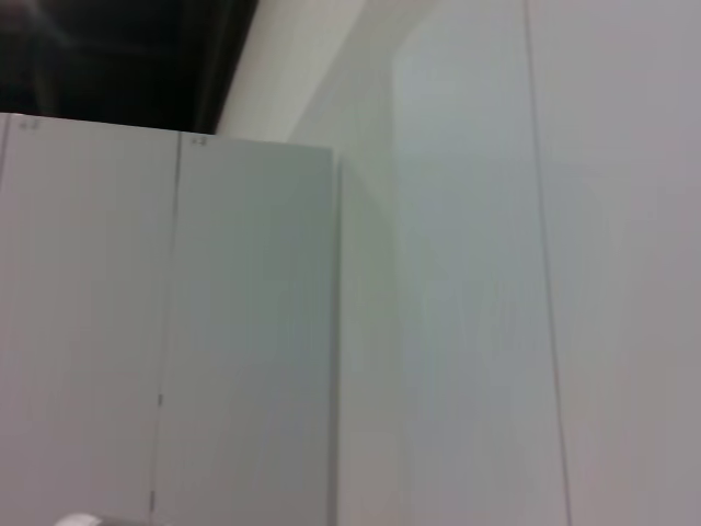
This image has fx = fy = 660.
Looking at the spot at pixel [374, 495] and the spot at pixel [116, 90], what sits nearer the lens is the spot at pixel [374, 495].
In this image, the depth of the spot at pixel [490, 246] is roughly 0.82m.
The camera sees the spot at pixel [127, 78] at a depth of 3.74m.
From where the picture was taken, the spot at pixel [381, 378] is about 1.12m away.
